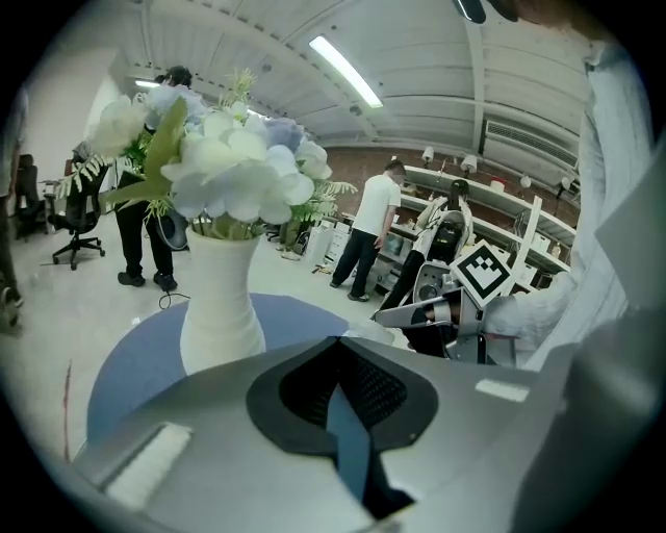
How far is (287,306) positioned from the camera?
36.9 centimetres

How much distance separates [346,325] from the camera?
370 millimetres

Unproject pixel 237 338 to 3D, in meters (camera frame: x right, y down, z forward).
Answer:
(-0.089, 0.069, 0.122)

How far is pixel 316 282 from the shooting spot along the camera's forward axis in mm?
1994

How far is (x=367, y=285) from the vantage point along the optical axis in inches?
86.92

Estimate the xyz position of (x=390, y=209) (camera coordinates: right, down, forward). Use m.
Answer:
(0.586, -0.579, 1.582)

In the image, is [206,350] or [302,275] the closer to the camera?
[206,350]

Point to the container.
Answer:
(366, 336)

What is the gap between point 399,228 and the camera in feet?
6.713

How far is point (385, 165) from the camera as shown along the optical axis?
2671 millimetres

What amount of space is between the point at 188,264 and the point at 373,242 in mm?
2002

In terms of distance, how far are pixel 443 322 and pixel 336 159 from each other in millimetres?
4132

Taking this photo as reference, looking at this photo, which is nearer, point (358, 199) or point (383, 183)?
point (383, 183)

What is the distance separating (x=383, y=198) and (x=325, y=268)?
1.394 meters

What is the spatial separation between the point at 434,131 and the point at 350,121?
169.4 cm

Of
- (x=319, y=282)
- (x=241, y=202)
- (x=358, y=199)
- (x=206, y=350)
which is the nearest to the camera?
(x=241, y=202)

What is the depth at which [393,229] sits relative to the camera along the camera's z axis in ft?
7.190

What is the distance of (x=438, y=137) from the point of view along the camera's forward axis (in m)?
2.002
